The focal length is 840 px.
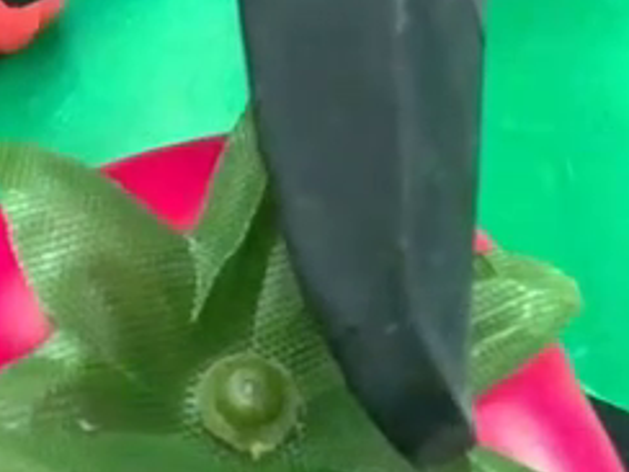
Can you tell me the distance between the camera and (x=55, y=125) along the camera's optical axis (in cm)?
33.3

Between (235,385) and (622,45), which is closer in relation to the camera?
(235,385)

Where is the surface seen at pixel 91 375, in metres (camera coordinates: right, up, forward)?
(-0.017, -0.011, 0.064)

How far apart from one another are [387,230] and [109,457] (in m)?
0.028

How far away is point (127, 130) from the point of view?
0.337 m

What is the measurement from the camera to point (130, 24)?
1.267ft

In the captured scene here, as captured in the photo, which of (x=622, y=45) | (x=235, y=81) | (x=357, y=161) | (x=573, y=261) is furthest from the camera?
(x=622, y=45)

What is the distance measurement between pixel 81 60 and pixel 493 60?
17.8cm

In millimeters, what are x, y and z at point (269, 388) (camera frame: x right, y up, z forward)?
(-4, -11, 65)

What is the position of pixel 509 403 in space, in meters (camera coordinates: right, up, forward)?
(0.015, -0.013, 0.071)

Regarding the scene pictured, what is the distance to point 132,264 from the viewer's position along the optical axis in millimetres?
66

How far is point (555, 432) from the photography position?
0.237 ft

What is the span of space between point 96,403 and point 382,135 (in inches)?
1.21

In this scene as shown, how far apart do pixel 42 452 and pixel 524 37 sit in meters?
0.375

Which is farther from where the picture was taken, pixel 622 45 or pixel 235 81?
pixel 622 45

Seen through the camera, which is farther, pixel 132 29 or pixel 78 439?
pixel 132 29

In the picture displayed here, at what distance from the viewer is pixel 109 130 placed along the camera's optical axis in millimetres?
336

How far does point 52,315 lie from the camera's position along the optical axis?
6.4 centimetres

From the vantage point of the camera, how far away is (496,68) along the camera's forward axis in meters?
0.385

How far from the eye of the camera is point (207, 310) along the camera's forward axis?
6.7 cm

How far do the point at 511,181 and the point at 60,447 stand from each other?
29.5cm

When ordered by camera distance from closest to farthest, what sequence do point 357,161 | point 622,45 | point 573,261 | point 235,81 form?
point 357,161, point 573,261, point 235,81, point 622,45

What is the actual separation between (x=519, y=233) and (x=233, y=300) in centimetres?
26.3
